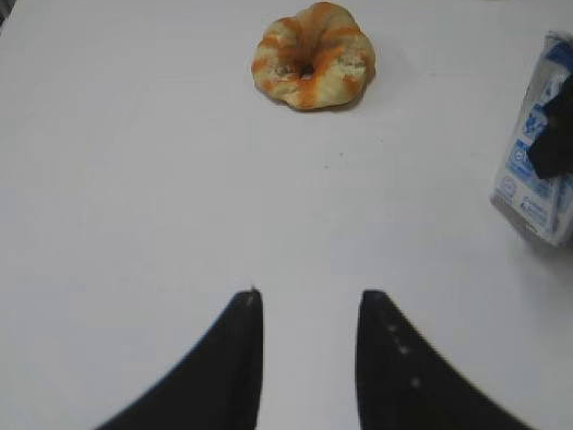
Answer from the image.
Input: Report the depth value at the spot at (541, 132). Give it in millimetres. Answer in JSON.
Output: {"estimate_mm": 282}
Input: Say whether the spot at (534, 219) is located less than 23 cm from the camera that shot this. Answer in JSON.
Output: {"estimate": false}
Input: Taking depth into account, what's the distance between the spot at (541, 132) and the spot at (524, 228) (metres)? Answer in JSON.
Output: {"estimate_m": 0.093}
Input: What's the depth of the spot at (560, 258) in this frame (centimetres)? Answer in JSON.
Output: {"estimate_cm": 34.4}
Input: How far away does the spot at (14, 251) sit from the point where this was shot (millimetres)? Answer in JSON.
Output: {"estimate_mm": 364}
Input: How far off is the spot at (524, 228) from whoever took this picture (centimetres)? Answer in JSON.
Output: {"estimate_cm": 35.5}
